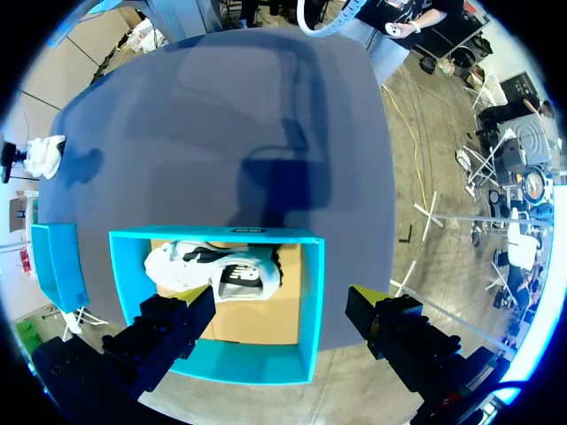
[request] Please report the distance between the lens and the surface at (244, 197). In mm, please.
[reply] Approximately 384 millimeters
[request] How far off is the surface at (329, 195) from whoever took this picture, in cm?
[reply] Approximately 39.5 centimeters
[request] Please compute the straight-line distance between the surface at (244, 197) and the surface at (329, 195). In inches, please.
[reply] Approximately 7.1 inches
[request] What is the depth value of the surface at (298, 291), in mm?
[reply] Approximately 391 millimeters
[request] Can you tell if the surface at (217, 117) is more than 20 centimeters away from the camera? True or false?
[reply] True
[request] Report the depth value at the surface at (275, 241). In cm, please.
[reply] Approximately 24.8 centimeters
